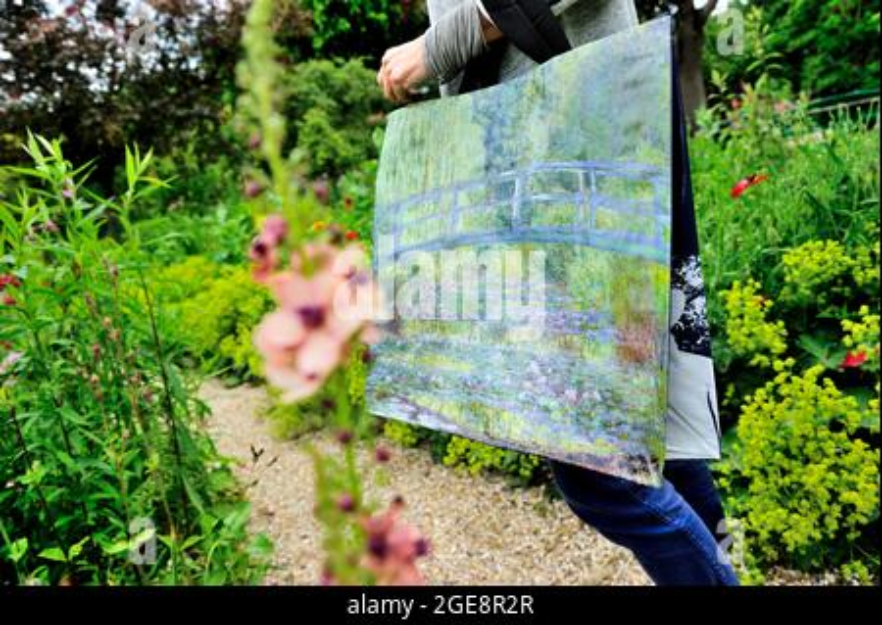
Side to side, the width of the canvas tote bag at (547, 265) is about 37.0 centimetres.
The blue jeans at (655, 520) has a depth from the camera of 122.9 centimetres.
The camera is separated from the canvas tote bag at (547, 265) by 112.5 centimetres.
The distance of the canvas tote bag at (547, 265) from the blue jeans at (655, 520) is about 36.2 centimetres.
